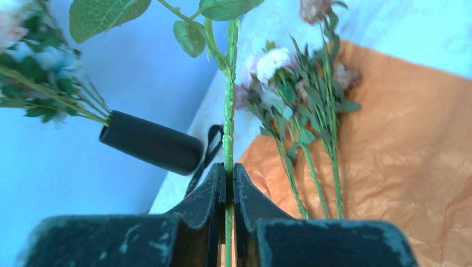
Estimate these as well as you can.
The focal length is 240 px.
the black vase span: 21.4 cm
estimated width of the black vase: 8.6 cm
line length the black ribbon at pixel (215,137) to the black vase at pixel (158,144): 12.7 cm
